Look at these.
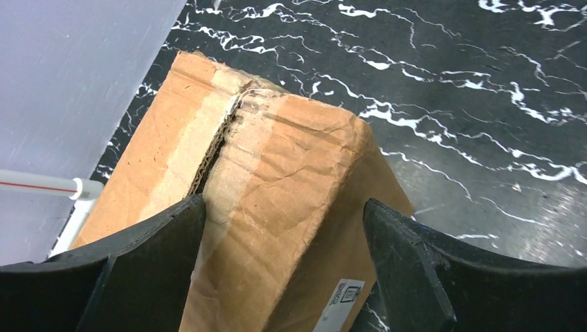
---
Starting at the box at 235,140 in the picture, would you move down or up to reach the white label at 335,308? down
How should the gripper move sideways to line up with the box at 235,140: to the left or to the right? left
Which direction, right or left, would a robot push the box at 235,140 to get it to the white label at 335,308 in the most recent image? right
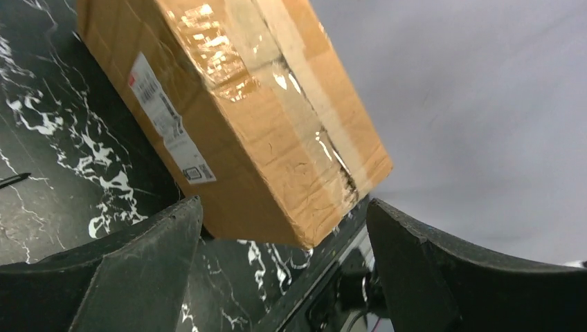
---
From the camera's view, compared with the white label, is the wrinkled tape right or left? right
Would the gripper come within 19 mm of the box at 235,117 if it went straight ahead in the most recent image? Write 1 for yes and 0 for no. 0
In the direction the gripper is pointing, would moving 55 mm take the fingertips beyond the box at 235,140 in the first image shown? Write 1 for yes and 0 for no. 1
